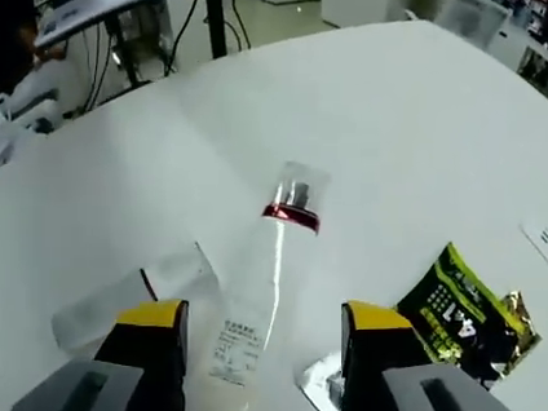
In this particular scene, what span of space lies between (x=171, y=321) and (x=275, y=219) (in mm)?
97

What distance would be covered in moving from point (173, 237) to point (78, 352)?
11.6 centimetres

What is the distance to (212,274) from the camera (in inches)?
7.24

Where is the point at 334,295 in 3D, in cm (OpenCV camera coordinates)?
(4.2, 6.2, 17.8)

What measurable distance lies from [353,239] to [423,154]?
0.453 ft

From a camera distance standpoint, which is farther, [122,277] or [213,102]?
[213,102]

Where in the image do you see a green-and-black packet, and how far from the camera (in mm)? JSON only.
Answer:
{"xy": [465, 309], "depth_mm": 163}

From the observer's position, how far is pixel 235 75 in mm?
335

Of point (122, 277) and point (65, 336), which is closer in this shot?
point (65, 336)

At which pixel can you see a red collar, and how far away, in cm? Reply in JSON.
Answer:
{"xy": [292, 216], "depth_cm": 16.8}

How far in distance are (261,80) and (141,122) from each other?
0.161 m

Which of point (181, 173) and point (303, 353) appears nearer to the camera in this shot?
point (303, 353)

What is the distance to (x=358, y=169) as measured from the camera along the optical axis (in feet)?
0.796

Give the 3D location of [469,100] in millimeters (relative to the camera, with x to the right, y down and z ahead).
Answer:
(325, -159, 337)

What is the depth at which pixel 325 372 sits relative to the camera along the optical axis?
0.481 ft

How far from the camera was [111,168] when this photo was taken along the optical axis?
0.237 meters

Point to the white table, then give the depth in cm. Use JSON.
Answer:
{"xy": [406, 126], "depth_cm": 28.4}

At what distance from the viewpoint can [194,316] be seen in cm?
16.7

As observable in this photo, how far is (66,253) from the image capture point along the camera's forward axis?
0.182m

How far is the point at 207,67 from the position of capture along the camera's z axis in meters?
0.348
